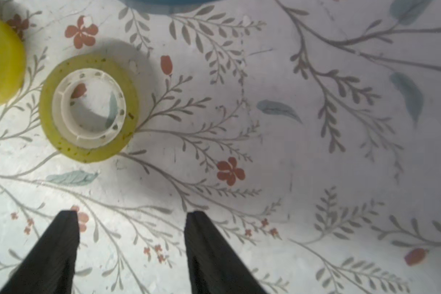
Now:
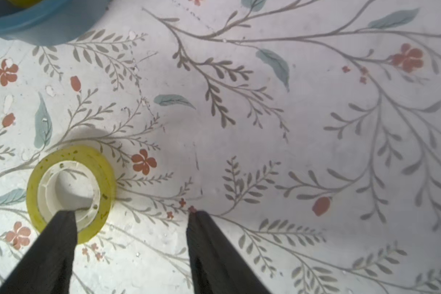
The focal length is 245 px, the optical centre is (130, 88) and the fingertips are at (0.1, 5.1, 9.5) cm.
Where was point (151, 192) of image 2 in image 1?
[232, 205]
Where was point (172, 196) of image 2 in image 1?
[255, 214]
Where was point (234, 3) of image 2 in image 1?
[380, 9]
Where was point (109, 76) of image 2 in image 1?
[209, 64]
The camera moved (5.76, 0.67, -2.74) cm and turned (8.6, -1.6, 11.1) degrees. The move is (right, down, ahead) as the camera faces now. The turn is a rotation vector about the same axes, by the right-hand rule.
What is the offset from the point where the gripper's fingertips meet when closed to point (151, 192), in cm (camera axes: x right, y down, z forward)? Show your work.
Match in image 1: (232, 205)
Lens distortion: small
Corrected for the turn = (232, 205) rotated by (-8.6, 1.6, -11.1) degrees = (276, 230)
Parallax in x = 276 - 151 = 125 px
Pixels from centre = 276 - 130 = 146 px
Depth = (focal length * move right - pixels from centre * move ahead) / parallax = (245 * 5.76 - 146 * (-2.74)) / 125 = (1411.2 - (-400.04)) / 125 = 1811.24 / 125 = 14.5 cm
Right of the camera ≈ 1.3 cm
Down from the camera ≈ 5.8 cm
Offset = (right, down, depth) - fingertips = (1.3, 5.8, 14.5) - (0.1, 5.1, 9.5) = (1.2, 0.7, 5.0) cm
Between the fingers? no
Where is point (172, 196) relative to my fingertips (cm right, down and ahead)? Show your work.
Match in image 1: (255, 214)
Lens distortion: small
Corrected for the turn = (255, 214) rotated by (-8.6, 1.6, -11.1) degrees = (304, 236)
Parallax in x = 304 - 172 = 132 px
Pixels from centre = 304 - 130 = 174 px
Depth = (focal length * move right - pixels from centre * move ahead) / parallax = (245 * 5.76 - 174 * (-2.74)) / 132 = (1411.2 - (-476.76)) / 132 = 1887.96 / 132 = 14.3 cm
Right of the camera ≈ 2.5 cm
Down from the camera ≈ 5.9 cm
Offset = (right, down, depth) - fingertips = (2.5, 5.9, 14.3) - (0.1, 5.1, 9.5) = (2.4, 0.8, 4.8) cm
Between the fingers? no
